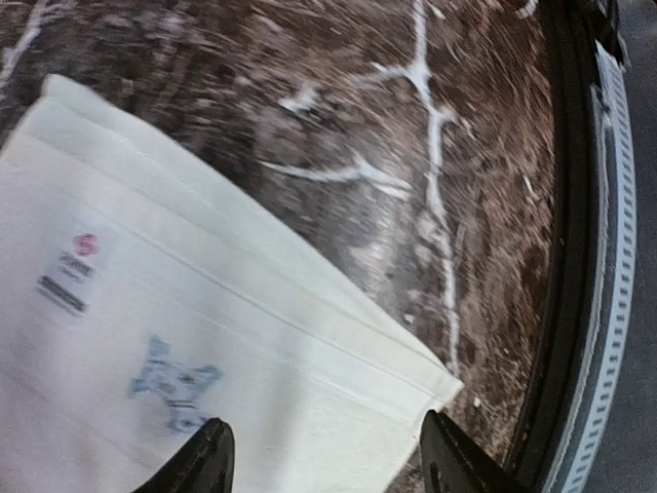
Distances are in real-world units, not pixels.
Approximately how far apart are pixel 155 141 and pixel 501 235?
0.601ft

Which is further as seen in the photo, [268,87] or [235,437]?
[268,87]

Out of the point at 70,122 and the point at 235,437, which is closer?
the point at 235,437

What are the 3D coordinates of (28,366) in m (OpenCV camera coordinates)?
(-0.135, 0.055, 0.117)

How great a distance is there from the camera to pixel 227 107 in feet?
0.480

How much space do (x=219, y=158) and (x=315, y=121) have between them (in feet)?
0.156

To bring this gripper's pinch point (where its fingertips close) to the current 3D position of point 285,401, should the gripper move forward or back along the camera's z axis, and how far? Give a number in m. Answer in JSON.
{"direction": "forward", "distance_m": 0.054}

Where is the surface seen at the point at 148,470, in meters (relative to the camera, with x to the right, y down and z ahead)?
(-0.080, 0.105, 0.129)

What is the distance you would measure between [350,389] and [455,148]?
0.134 meters

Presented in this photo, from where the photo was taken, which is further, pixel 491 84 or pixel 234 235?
pixel 491 84

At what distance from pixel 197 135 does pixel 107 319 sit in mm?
89

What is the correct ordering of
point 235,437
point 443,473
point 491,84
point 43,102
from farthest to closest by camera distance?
point 491,84 > point 43,102 > point 235,437 > point 443,473

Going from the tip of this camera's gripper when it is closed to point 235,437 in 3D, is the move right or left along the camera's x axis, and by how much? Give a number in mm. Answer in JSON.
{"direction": "left", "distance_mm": 25}

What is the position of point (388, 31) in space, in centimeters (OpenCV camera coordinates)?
(3.8, -12.1, 16.9)

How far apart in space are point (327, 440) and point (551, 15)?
0.359m

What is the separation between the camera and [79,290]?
0.416ft

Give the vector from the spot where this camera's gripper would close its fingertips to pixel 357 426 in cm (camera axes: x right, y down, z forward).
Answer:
(1.6, 3.2, 6.2)

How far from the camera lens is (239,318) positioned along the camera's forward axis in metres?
0.144

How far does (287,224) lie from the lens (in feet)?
0.495

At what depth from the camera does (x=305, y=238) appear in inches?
6.00

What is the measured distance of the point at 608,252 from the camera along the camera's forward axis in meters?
0.206

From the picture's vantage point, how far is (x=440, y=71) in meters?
0.176

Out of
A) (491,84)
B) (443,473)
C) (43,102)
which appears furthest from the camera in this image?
(491,84)

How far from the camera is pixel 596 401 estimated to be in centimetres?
20.1

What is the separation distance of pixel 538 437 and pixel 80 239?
0.292m

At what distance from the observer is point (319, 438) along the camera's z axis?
0.491 feet

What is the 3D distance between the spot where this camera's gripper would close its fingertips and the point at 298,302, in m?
0.066
